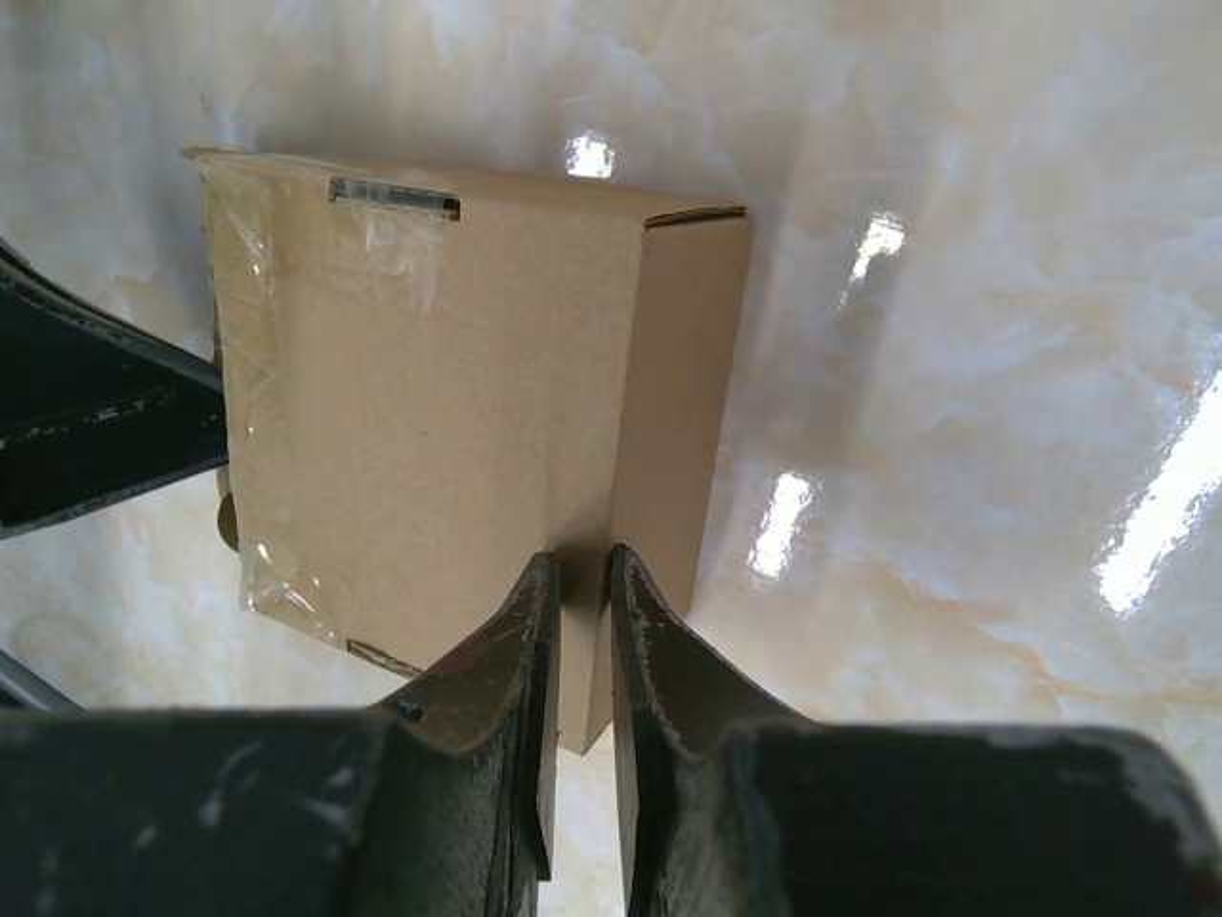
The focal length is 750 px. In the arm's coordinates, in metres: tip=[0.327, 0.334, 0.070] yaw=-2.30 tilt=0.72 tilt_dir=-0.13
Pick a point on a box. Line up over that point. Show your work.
Box: pixel (478, 362)
Going straight down, the gripper lands at: (592, 566)
Error right in the image ~ -0.020 m
Error up in the image ~ 0.040 m
Image right, in the arm's axes = (cos(yaw), sin(yaw)) = (cos(-2.30), sin(-2.30)) = (-0.666, -0.746)
Image up, in the arm's axes = (-sin(yaw), cos(yaw)) = (0.746, -0.666)
Move = error right * image right + error up * image up = -0.020 * (-0.666, -0.746) + 0.040 * (0.746, -0.666) = (0.043, -0.012) m
Target = tip + move = (0.327, 0.334) + (0.043, -0.012) = (0.370, 0.322) m
Length of the move = sqrt(0.043**2 + (-0.012)**2) = 0.045 m
Lined up before the move (within 0.02 m)? 0.045 >= 0.02, so no
